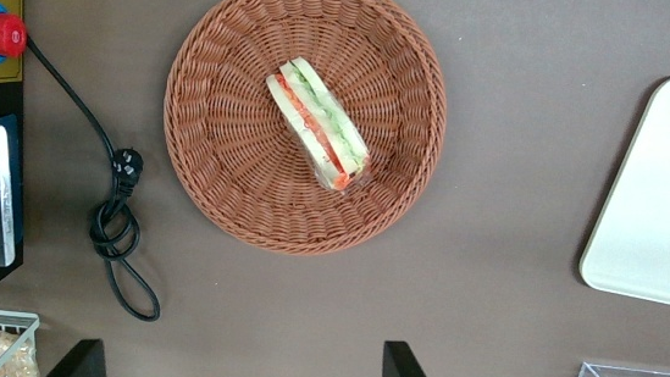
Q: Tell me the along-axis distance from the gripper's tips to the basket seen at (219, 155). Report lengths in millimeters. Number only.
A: 395
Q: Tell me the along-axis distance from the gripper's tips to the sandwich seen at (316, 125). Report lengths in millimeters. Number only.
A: 310
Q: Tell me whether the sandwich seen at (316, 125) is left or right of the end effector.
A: right
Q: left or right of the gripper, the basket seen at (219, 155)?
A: left
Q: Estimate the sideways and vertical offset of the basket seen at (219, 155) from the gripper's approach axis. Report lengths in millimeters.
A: 59 left, 35 up
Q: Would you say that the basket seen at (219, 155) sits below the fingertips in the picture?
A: no
